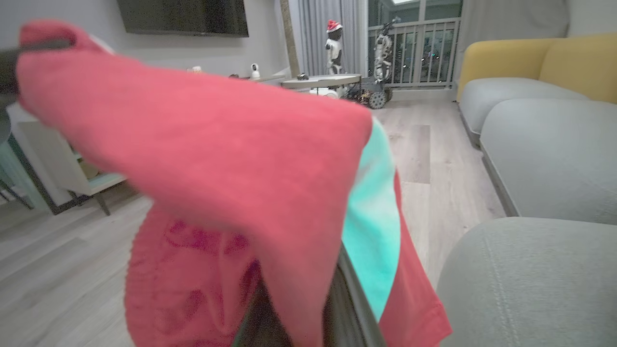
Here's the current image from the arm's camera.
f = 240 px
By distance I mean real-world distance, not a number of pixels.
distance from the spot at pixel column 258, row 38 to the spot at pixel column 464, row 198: 252.4 cm
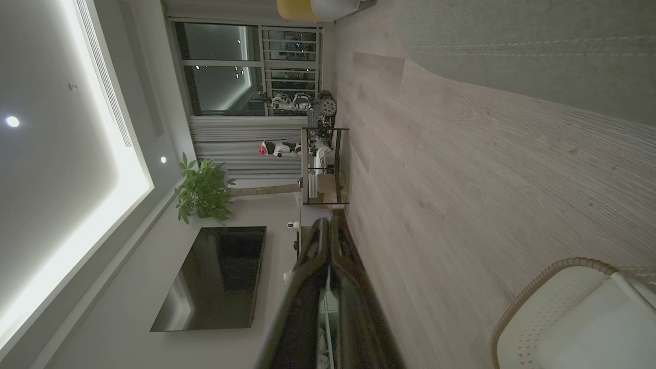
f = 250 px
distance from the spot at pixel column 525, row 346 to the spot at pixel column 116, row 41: 435.3 cm
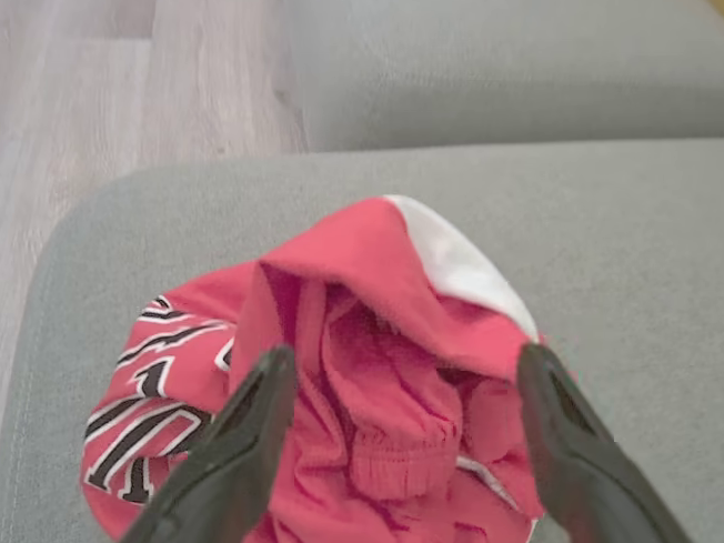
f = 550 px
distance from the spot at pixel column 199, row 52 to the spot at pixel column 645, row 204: 97.1 cm
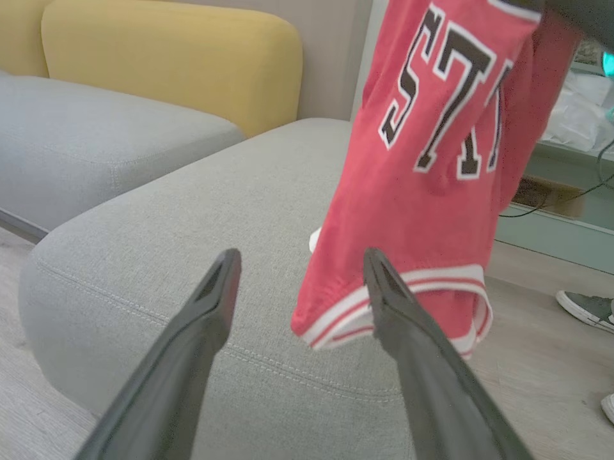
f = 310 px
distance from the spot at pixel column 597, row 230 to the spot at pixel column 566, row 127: 44.3 cm
